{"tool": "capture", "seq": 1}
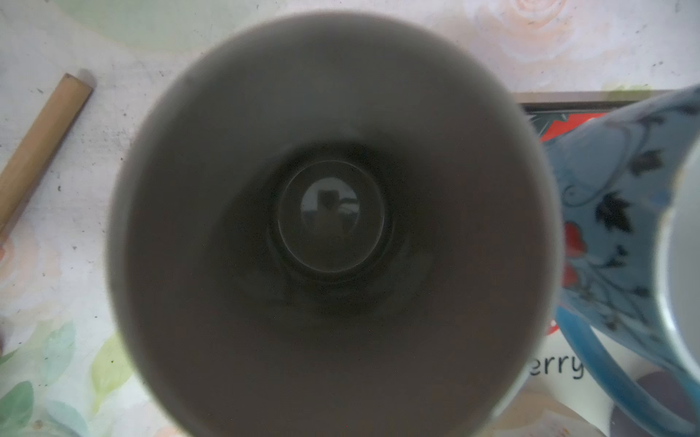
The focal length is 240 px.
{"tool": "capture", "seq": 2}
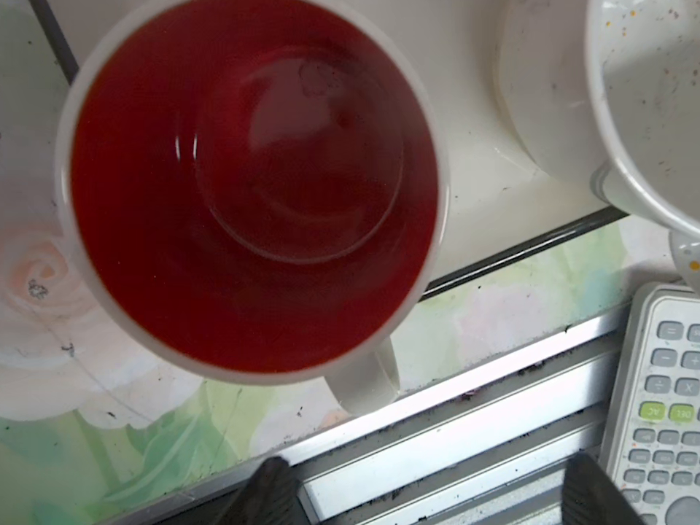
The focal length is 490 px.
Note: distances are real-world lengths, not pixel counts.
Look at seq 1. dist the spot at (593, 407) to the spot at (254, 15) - 33.5 cm.
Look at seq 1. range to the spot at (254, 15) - 15.2 cm.
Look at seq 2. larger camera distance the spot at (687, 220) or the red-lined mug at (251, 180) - The red-lined mug at (251, 180).
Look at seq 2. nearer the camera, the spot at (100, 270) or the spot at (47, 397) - The spot at (100, 270).
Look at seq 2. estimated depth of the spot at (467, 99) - 18.1 cm.
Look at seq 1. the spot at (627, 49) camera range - 16.4 cm.
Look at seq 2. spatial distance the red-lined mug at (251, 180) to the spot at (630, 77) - 14.7 cm.
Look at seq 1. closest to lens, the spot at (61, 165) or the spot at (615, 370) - The spot at (615, 370).
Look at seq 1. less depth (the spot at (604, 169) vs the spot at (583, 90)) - The spot at (604, 169).
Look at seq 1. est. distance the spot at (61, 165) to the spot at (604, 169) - 26.1 cm.
